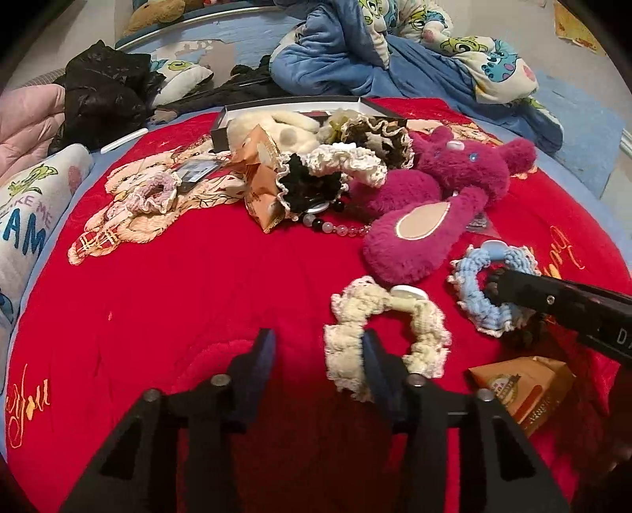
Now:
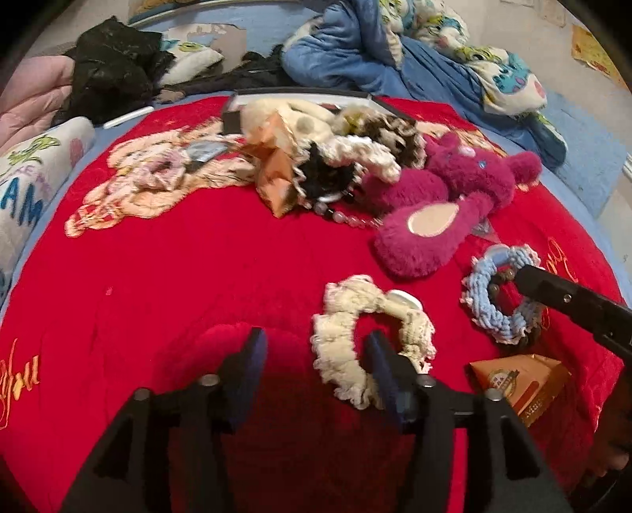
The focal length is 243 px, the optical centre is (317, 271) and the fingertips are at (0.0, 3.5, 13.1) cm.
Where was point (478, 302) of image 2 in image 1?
[475, 304]
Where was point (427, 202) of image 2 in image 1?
[417, 203]
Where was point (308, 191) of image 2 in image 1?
[293, 205]
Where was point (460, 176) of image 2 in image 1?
[451, 172]
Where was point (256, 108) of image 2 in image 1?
[240, 124]
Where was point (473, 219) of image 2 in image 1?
[466, 216]
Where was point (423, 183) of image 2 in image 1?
[413, 184]
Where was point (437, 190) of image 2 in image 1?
[427, 189]
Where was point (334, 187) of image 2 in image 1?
[321, 196]
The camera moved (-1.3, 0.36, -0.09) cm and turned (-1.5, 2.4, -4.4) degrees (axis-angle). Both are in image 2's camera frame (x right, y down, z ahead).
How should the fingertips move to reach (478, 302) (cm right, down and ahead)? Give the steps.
Match in image 1: (475, 304)
Lens distortion: too large to triangulate
Depth ≈ 12.7 cm
Right of the camera ≈ 10.2 cm
Down from the camera ≈ 2.0 cm
From the fingertips = (right, down, depth) - fingertips = (10.2, 2.0, 12.7) - (0.0, 3.5, 13.1) = (10.2, -1.5, -0.4) cm
If I closed now, would that point be between the fingertips? no
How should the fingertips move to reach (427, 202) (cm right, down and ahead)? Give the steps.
Match in image 1: (417, 203)
Lens distortion: too large to triangulate
Depth ≈ 16.1 cm
Right of the camera ≈ 8.2 cm
Down from the camera ≈ -5.1 cm
From the fingertips = (right, down, depth) - fingertips = (8.2, -5.1, 16.1) - (0.0, 3.5, 13.1) = (8.2, -8.6, 3.0) cm
If I closed now, would that point be between the fingertips? no
